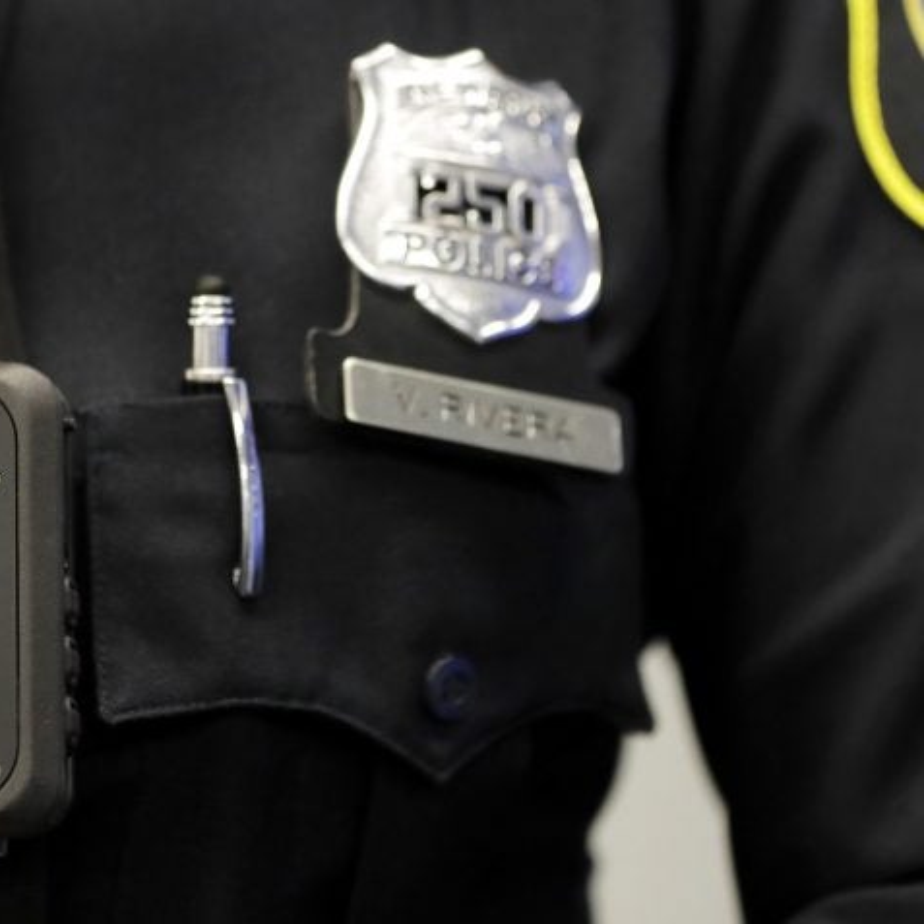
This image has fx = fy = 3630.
Along the camera's viewing axis, the name plate is 0.774 m out.
From the lens, the police badge at (467, 262) is about 0.780 m away.
The straight-line distance between the shirt pocket at (355, 582) and the name plate at (483, 415) is 0.045 m.
The Euclidean distance from the spot at (489, 694) to the police badge at (467, 262) measures 0.093 m.
The shirt pocket at (355, 582) has a depth from the camera of 0.767 m.
The spot at (903, 369) sits 0.784 m from the camera.
Measured from the camera, the spot at (489, 694) is 0.773 m away.
In this image, the depth of the spot at (279, 434) is roughly 0.767 m.
